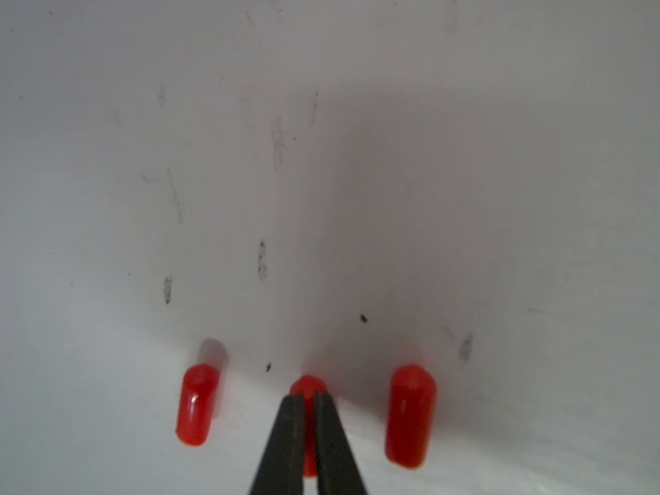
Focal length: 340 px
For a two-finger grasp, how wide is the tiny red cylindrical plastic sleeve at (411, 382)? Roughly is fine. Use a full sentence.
The width of the tiny red cylindrical plastic sleeve at (411, 382) is 1 centimetre.
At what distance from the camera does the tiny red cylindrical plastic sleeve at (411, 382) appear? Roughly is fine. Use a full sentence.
From the lens, the tiny red cylindrical plastic sleeve at (411, 382) is about 9 centimetres away.
